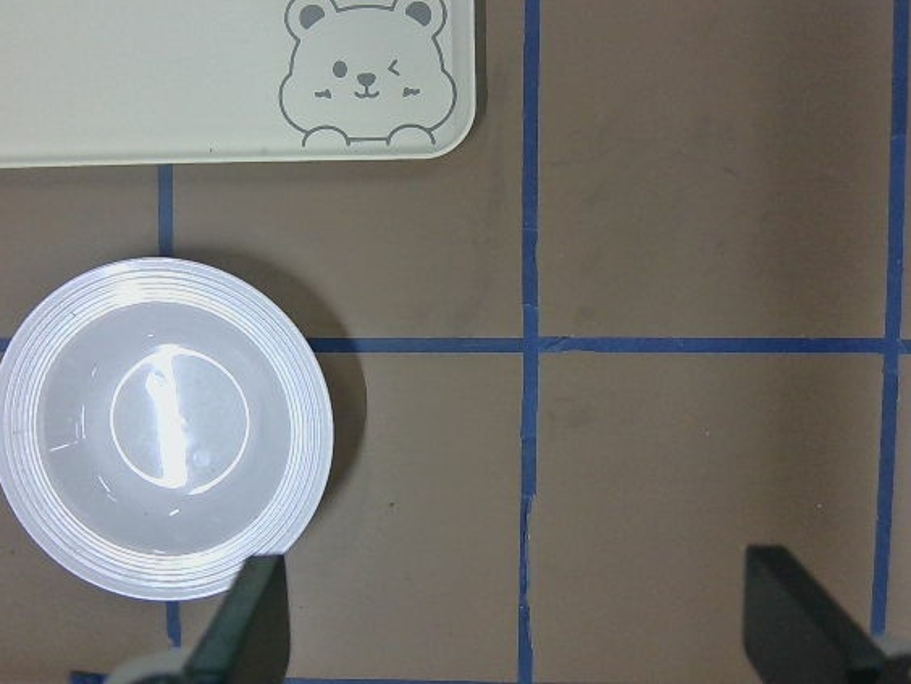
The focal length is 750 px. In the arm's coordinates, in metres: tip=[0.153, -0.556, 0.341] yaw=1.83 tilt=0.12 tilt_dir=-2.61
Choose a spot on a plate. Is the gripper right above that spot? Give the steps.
Plate: at (163, 421)
Spot straight below the gripper: (492, 382)
Error right in the image ~ -0.221 m
Error up in the image ~ -0.022 m
Image right, in the arm's axes = (cos(yaw), sin(yaw)) = (cos(1.83), sin(1.83)) = (-0.256, 0.967)
Image up, in the arm's axes = (-sin(yaw), cos(yaw)) = (-0.967, -0.256)
Move = error right * image right + error up * image up = -0.221 * (-0.256, 0.967) + (-0.022) * (-0.967, -0.256) = (0.078, -0.208) m
Goal = tip + move = (0.153, -0.556) + (0.078, -0.208) = (0.231, -0.764) m
Distance to move = sqrt(0.078**2 + (-0.208)**2) = 0.222 m
Lined up (within 0.02 m)? 0.222 >= 0.02, so no
